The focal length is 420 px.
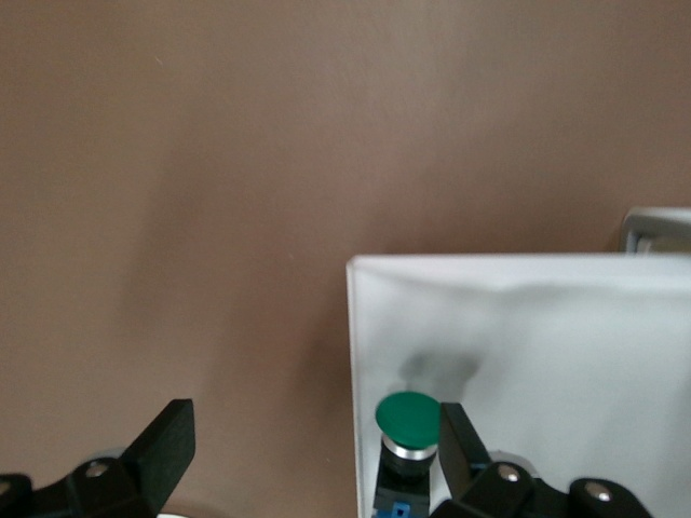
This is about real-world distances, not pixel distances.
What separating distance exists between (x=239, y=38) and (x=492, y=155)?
187 mm

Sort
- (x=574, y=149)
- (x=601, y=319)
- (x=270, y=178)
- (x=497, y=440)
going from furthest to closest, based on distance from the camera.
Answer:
(x=270, y=178)
(x=574, y=149)
(x=497, y=440)
(x=601, y=319)

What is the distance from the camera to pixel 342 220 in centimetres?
29.7

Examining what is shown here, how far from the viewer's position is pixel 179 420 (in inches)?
5.38

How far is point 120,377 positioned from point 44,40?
0.881ft

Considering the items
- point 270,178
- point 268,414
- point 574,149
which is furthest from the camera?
point 268,414

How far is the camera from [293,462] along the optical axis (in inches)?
13.81

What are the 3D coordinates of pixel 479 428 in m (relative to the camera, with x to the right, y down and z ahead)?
(0.076, 0.097, 0.239)

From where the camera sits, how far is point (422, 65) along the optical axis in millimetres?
266

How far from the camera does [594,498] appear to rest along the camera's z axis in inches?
3.67

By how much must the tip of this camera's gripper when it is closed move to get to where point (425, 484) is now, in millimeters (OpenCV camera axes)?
(50, 52, 44)

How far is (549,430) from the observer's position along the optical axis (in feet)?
0.778

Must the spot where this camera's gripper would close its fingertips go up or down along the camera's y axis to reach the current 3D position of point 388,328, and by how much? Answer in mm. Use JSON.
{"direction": "up", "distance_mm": 22}

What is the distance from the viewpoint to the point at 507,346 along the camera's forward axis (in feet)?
0.745

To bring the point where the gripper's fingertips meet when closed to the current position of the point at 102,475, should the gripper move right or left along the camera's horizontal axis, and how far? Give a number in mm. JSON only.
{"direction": "left", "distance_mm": 51}

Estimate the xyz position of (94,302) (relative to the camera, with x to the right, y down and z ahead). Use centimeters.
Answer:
(-21.2, 3.5, 34.6)

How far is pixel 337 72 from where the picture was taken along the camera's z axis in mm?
275

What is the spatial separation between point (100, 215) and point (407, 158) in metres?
0.241

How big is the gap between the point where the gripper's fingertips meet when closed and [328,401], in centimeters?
17.6

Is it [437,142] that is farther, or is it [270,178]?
[270,178]

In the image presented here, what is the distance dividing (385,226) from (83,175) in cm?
23.7

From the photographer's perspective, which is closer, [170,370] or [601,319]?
[601,319]

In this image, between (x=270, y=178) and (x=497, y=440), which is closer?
(x=497, y=440)

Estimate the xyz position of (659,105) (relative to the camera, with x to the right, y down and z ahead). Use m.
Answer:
(0.188, -0.094, 0.250)

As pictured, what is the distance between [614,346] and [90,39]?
0.394 meters

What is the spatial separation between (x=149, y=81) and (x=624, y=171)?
326 mm

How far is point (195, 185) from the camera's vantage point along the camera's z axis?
30.8 cm
